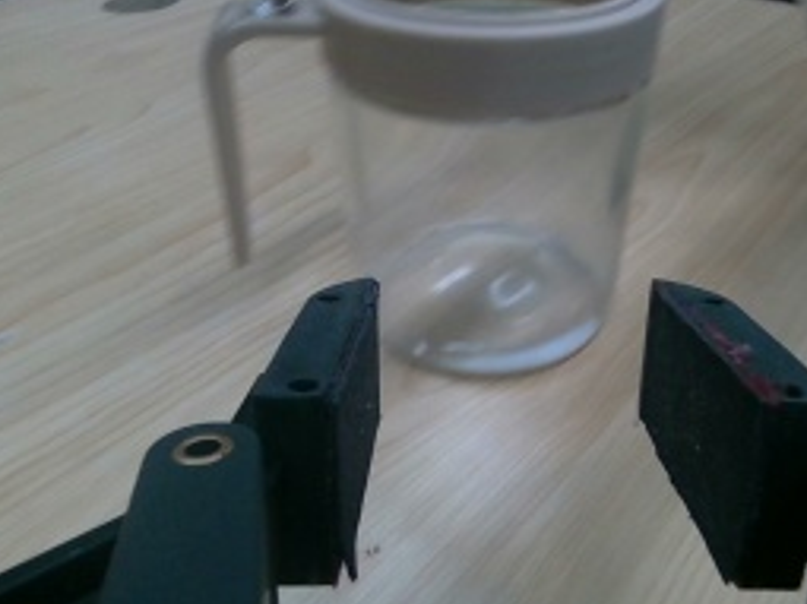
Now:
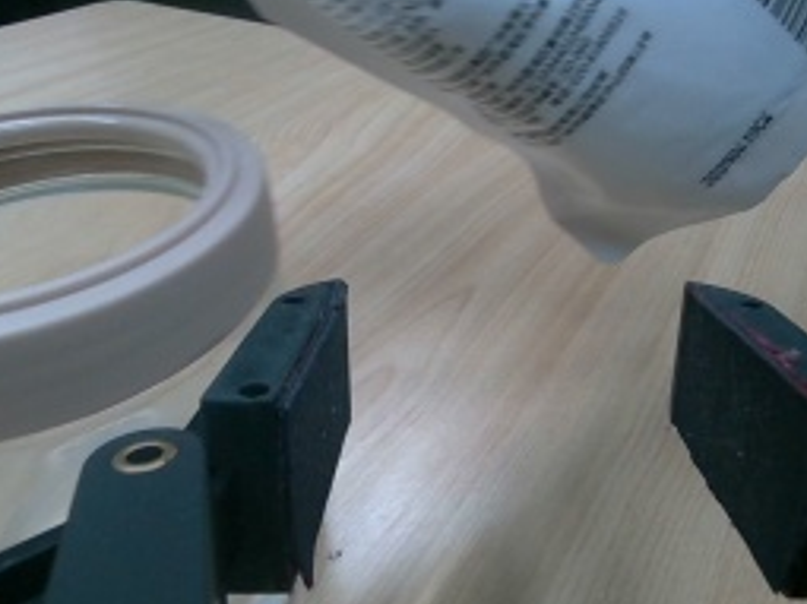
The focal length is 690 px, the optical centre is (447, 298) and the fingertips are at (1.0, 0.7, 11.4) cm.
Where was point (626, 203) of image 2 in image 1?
out of view
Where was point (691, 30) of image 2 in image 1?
out of view
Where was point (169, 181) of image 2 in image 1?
[568, 3]
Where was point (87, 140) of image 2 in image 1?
out of view
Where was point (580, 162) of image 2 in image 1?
out of view
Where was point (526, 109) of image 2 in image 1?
out of view
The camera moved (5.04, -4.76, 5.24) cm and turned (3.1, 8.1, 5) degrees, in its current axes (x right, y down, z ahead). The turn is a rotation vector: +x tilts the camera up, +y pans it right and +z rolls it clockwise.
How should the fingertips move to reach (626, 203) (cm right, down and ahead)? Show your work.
Match in image 1: out of view, so can't triangulate
Depth by eye ≈ 15.5 cm
Right of the camera = (x - centre x) × depth / focal length = (626 - 447) × 15.5 / 690 = 4.0 cm
Down from the camera = (y - centre y) × depth / focal length = (203 - 298) × 15.5 / 690 = -2.1 cm
Offset = (right, down, depth) - fingertips = (4.0, -2.1, 15.5) - (1.0, 0.7, 11.4) = (3.0, -2.8, 4.1) cm
Between the fingers? no
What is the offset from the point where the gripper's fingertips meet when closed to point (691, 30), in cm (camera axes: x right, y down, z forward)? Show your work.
Match in image 1: out of view, so can't triangulate
Depth by eye ≈ 12.9 cm
Right of the camera = (x - centre x) × depth / focal length = (691 - 447) × 12.9 / 690 = 4.6 cm
Down from the camera = (y - centre y) × depth / focal length = (30 - 298) × 12.9 / 690 = -5.0 cm
Offset = (right, down, depth) - fingertips = (4.6, -5.0, 12.9) - (1.0, 0.7, 11.4) = (3.6, -5.7, 1.5) cm
Between the fingers? no
